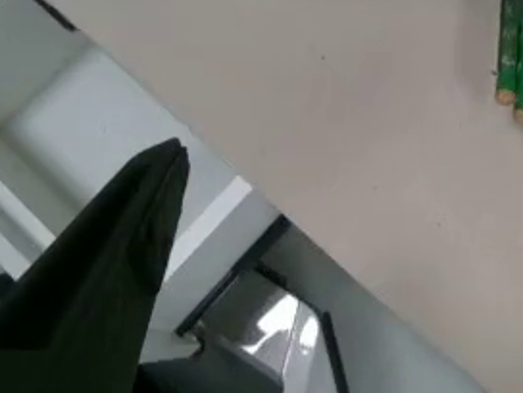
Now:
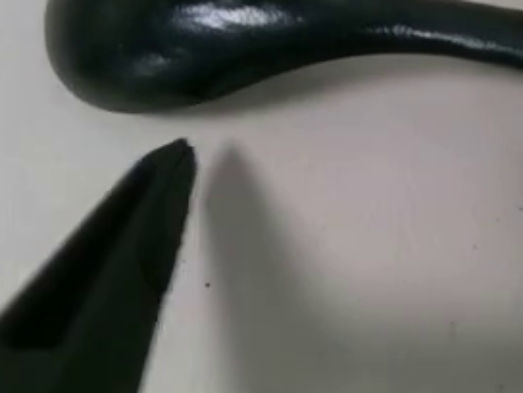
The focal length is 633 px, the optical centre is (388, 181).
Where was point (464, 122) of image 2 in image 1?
out of view
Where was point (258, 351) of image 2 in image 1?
[346, 88]
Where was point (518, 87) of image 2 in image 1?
out of view
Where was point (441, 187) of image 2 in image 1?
[446, 18]
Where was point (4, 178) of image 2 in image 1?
out of view
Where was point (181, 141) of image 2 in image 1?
out of view
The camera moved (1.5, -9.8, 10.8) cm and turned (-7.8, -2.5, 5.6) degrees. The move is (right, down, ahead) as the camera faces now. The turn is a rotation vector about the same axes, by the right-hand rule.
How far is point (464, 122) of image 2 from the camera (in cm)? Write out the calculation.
Same point in image 1: out of view, so can't triangulate
Depth by eye ≈ 12.1 cm
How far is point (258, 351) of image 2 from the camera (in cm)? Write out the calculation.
Same point in image 1: (346, 88)
Lens distortion: small
With the camera's turn undone = (346, 88) rotated by (7.8, 2.5, -5.6) degrees = (359, 1)
Shift in y = 1 - 351 = -350 px
Pixels from centre = 1 - 181 = -180 px
Depth = (focal length · move down - pixels from centre · move ahead) / shift = (633 · (-9.8) - (-180) · 10.8) / (-350) = (-6203.4 - (-1944)) / (-350) = -4259.4 / (-350) = 12.2 cm
